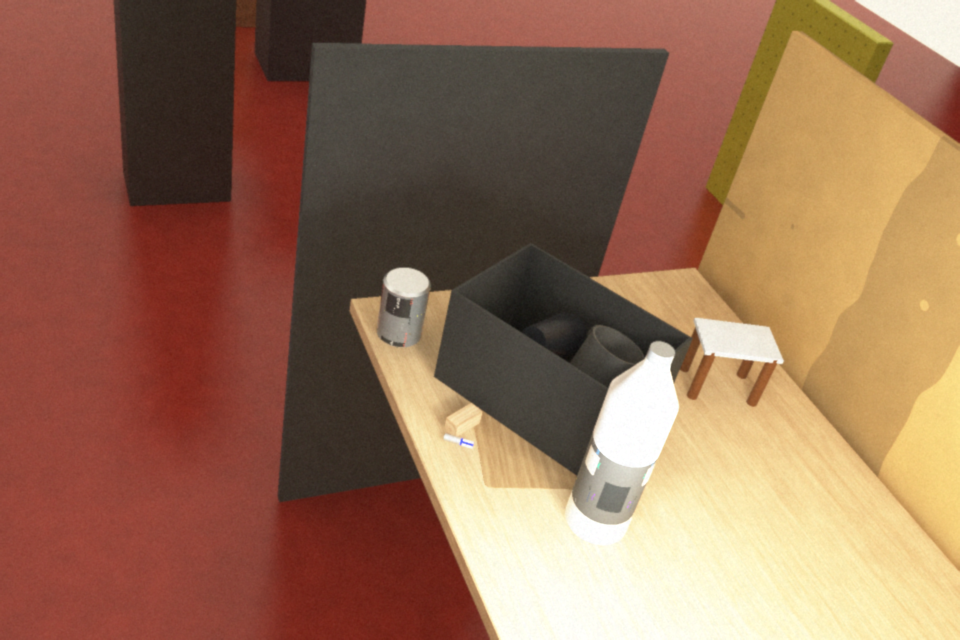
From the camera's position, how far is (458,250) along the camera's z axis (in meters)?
2.036

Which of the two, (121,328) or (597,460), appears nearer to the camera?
(597,460)

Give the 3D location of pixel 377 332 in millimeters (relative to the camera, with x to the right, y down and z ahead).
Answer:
(-164, 20, 1538)

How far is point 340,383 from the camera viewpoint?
2161mm

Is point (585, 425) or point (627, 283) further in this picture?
point (627, 283)

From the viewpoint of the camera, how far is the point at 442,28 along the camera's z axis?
4.864 metres

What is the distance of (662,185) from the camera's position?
398.2 cm

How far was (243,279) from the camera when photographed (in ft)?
9.832

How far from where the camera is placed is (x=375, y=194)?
73.44 inches

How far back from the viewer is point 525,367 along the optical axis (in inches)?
53.41

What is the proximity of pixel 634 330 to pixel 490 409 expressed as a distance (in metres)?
0.250

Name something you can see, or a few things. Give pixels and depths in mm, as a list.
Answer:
- bottle [623, 448]: 1182 mm
- cup [558, 333]: 1413 mm

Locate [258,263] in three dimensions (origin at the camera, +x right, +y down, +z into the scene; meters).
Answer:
(-0.710, -0.181, 3.074)

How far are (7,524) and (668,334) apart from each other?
1.595 metres

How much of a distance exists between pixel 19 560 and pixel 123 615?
275 mm

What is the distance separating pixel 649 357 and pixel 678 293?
2.263ft

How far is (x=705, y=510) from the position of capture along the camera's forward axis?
1376 mm

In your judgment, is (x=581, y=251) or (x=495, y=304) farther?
(x=581, y=251)
